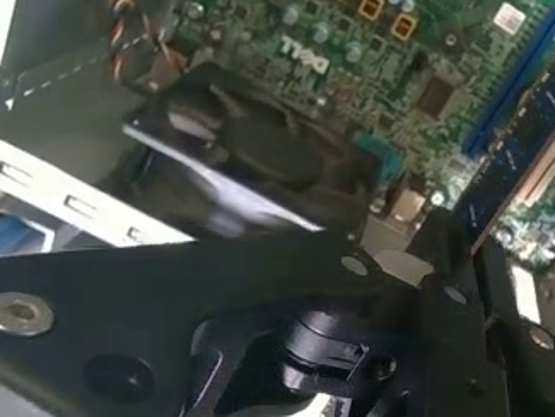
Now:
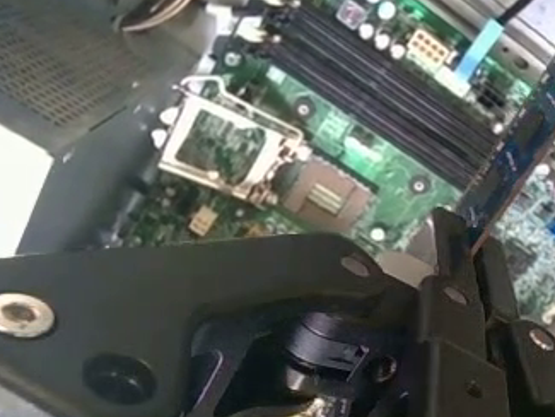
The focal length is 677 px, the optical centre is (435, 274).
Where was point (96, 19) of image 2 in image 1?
out of view
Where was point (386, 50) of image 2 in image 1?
out of view
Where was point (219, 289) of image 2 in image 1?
on the gripper
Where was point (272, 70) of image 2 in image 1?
out of view
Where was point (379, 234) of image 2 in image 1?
out of view
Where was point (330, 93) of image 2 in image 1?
out of view
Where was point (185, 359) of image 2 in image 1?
on the gripper
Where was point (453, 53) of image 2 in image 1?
out of view
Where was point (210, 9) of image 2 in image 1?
out of view
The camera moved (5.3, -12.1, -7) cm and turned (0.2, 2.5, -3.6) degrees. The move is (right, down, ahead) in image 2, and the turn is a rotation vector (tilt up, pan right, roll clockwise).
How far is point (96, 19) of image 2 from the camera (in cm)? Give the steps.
In image 1: out of view, so can't triangulate
Depth by eye ~ 32.3 cm
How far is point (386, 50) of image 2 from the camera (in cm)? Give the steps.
In image 1: out of view, so can't triangulate
Depth by eye ~ 33.9 cm
